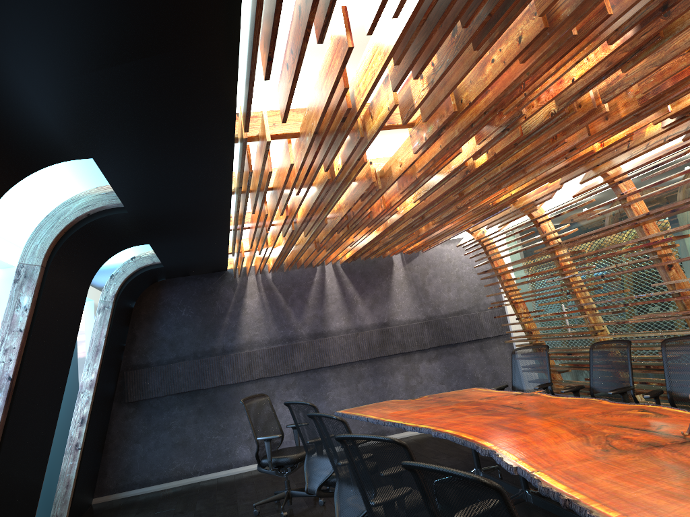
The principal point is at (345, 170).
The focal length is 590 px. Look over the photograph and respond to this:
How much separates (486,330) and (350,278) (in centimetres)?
257

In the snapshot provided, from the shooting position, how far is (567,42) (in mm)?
2878

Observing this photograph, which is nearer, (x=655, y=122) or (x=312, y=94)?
(x=312, y=94)

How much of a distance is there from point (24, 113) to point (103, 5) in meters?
1.05

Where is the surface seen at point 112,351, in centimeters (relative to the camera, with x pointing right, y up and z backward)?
(-321, -251, -815)

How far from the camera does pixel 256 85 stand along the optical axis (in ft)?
14.1

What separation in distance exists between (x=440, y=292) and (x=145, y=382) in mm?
5056

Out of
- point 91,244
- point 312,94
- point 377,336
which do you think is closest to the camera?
point 312,94

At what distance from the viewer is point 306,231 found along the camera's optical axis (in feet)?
22.3

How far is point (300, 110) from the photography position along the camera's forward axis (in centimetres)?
407

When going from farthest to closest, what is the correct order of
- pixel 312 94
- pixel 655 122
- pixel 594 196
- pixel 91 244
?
pixel 594 196, pixel 91 244, pixel 655 122, pixel 312 94

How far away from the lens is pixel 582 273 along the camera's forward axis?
677 cm

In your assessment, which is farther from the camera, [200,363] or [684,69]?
[200,363]

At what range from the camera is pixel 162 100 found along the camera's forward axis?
307cm

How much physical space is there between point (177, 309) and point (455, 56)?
25.9 feet

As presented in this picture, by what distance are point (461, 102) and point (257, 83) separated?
152 centimetres

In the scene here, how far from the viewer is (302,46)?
2489 mm

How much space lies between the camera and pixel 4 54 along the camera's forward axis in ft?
7.91

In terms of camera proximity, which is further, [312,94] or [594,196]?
[594,196]

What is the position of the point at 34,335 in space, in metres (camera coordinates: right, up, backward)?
(-2.49, -1.33, -4.72)

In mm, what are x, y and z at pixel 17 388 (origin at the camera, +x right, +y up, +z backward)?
(-2511, -1676, -4536)

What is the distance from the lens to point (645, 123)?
4584 mm

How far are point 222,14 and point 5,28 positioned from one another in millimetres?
812
